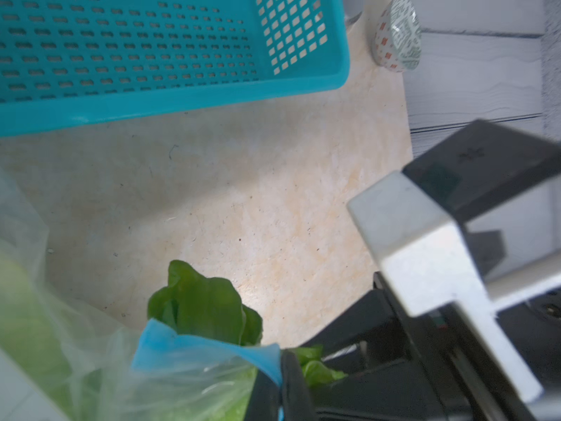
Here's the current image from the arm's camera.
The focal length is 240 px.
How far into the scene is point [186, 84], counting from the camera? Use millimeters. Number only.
253
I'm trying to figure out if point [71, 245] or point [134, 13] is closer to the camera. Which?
point [71, 245]
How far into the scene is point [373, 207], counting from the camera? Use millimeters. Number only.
67
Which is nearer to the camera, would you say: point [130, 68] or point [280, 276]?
point [130, 68]
